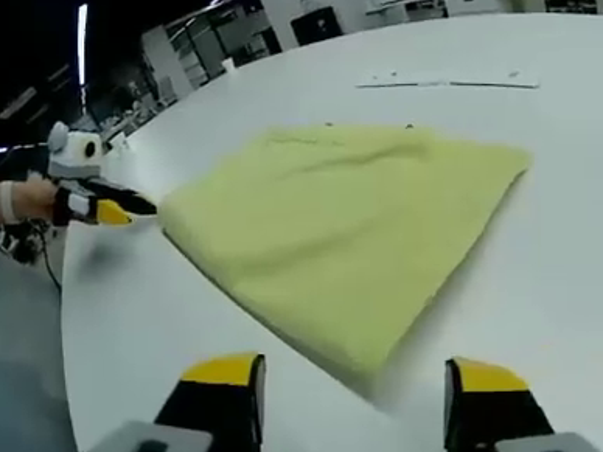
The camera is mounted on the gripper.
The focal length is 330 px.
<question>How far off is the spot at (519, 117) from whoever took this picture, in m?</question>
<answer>About 0.252 metres.</answer>
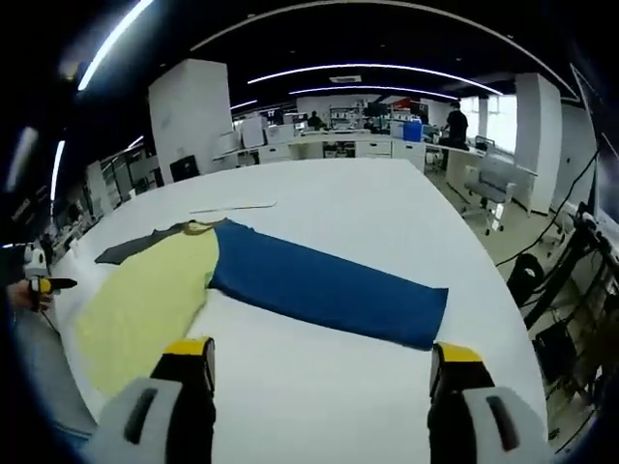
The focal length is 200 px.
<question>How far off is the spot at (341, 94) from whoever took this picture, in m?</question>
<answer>About 4.833 metres.</answer>
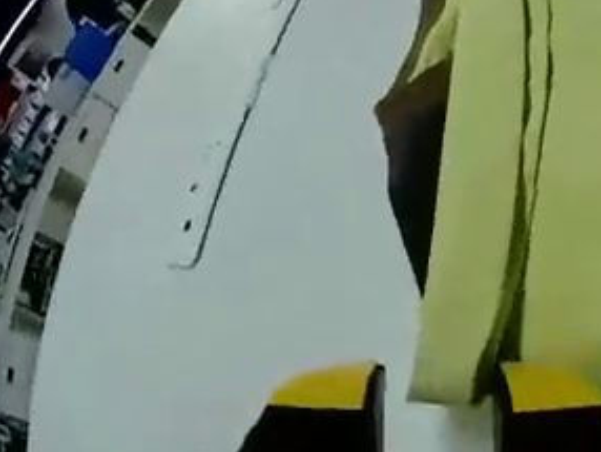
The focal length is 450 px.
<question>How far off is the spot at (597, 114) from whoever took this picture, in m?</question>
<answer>About 0.118 metres.</answer>
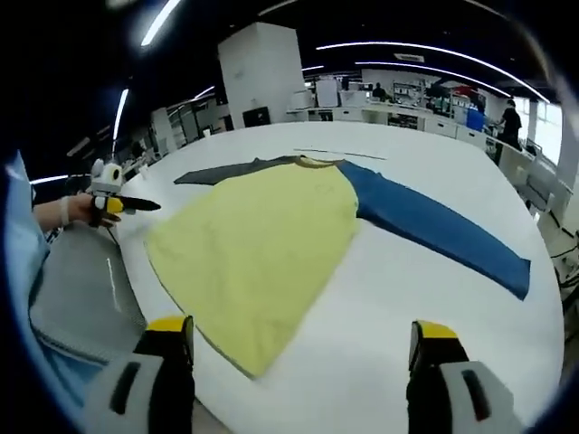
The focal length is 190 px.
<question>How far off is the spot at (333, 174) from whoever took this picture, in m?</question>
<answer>About 0.371 metres.</answer>
